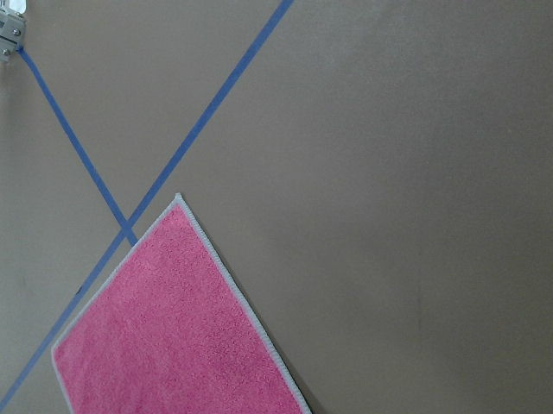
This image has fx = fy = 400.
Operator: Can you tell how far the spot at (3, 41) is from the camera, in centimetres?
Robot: 54.5 cm
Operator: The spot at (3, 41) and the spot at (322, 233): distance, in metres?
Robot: 0.546 m
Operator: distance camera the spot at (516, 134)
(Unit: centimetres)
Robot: 22.1 cm
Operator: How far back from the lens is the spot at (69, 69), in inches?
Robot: 19.0 in
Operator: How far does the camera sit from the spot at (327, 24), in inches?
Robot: 11.6 in
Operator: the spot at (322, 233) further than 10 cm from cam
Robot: yes
